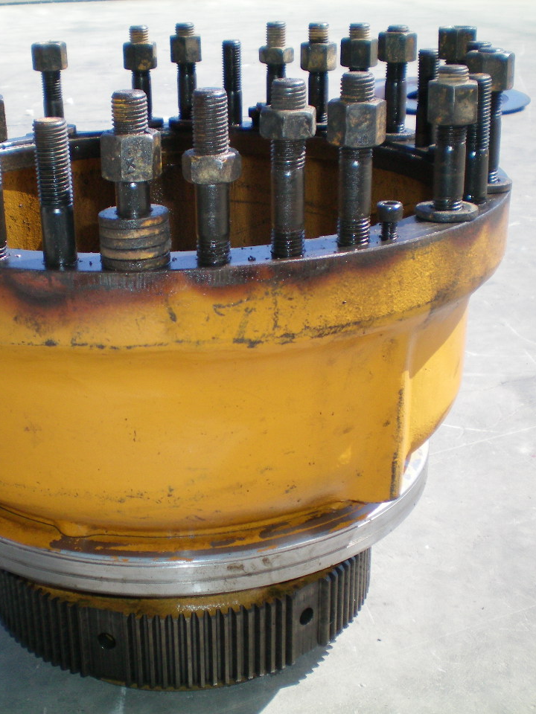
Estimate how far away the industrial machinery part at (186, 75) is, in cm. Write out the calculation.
Opposite edges: (185, 22), (185, 120)
Physical size ≈ 13.0 cm
Size in pixels = 120 - 22 = 98 px
Focal length ≈ 1040 px
Depth = focal length · physical size / size in pixels = 1040 · 13.0 / 98 = 138.0 cm
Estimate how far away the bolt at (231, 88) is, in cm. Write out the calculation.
Opposite edges: (231, 40), (233, 126)
Physical size ≈ 11.3 cm
Size in pixels = √((233 - 231)² + (126 - 40)²) = 86 px
Depth = focal length · physical size / size in pixels = 1040 · 11.3 / 86 = 136.7 cm
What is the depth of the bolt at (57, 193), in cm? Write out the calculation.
Opposite edges: (49, 117), (61, 269)
Physical size ≈ 11.3 cm
Size in pixels = √((61 - 49)² + (269 - 117)²) = 152 px
Depth = focal length · physical size / size in pixels = 1040 · 11.3 / 152 = 77.3 cm
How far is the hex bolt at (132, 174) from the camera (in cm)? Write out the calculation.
Opposite edges: (127, 89), (136, 271)
Physical size ≈ 13.3 cm
Size in pixels = √((136 - 127)² + (271 - 89)²) = 182 px
Depth = focal length · physical size / size in pixels = 1040 · 13.3 / 182 = 76.0 cm
